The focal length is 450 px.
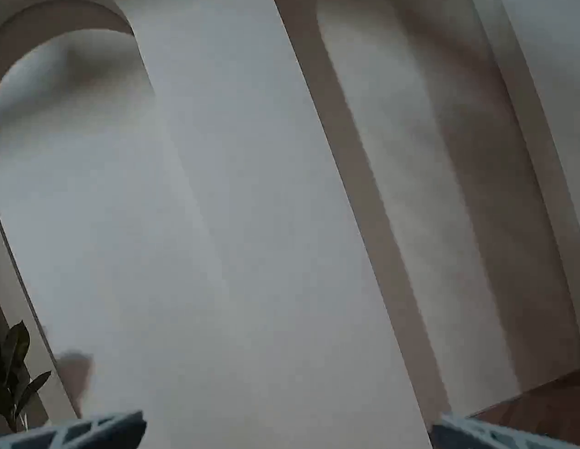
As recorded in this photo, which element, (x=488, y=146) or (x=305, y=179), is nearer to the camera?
(x=305, y=179)

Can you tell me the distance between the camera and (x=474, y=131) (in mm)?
1773

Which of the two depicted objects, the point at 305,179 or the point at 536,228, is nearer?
the point at 305,179

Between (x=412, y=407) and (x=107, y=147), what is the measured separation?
59.08 inches

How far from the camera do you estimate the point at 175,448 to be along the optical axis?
1.67 metres

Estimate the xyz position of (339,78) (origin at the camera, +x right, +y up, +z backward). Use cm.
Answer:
(18.9, 56.6, -177.3)

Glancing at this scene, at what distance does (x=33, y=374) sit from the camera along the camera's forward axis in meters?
1.53

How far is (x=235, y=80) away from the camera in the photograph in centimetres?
156.0

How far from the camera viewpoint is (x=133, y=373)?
5.525ft

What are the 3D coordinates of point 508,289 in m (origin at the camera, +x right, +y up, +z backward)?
(0.884, -0.246, -1.744)

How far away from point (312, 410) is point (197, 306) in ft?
1.94

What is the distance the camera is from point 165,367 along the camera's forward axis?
1687mm

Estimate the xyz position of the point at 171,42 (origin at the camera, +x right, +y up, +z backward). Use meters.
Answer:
(-0.403, 0.628, -1.559)

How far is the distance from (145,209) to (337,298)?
2.636 ft

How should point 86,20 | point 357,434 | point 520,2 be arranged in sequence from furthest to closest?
point 86,20
point 520,2
point 357,434

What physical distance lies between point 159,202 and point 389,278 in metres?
0.93

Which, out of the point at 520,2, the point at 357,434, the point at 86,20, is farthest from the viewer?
the point at 86,20

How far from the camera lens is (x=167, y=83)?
155.3 cm

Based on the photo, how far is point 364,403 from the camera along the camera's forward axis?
1519 mm

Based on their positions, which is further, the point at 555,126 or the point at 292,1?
the point at 292,1

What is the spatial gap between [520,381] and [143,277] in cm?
159.4

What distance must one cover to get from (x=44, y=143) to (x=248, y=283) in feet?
3.23

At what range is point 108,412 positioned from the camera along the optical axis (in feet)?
5.49
